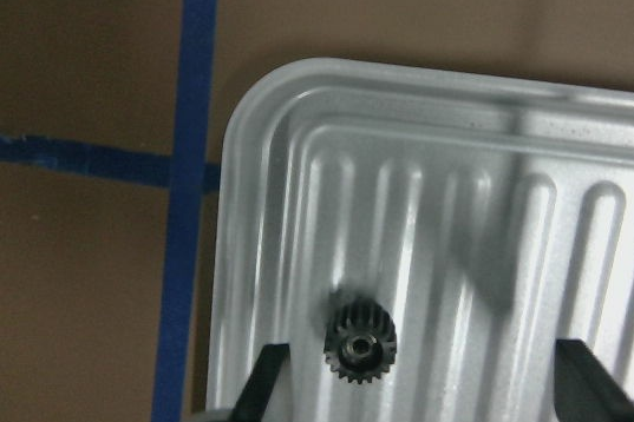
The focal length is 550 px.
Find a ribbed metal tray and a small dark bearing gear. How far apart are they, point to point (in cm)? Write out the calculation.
Ribbed metal tray: at (515, 213), depth ≈ 16.4 cm
Small dark bearing gear: at (360, 334), depth ≈ 16.2 cm
Difference across the image ≈ 5.8 cm
Depth difference = 16.4 - 16.2 = 0.2 cm
Total distance = sqrt(difference across the image^2 + depth difference^2) = sqrt(5.8^2 + 0.2^2) = 5.8 cm
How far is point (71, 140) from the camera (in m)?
0.167
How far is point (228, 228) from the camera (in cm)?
16.4
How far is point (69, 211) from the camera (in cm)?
17.1
